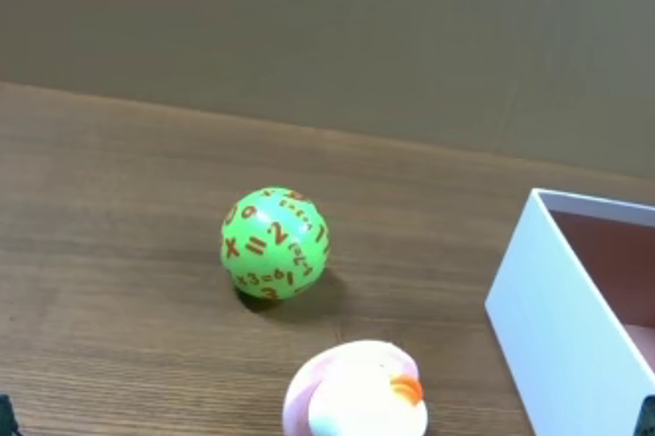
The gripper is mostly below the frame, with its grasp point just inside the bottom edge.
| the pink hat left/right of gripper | left |
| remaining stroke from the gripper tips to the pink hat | 149 mm |
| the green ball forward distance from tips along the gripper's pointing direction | 235 mm |
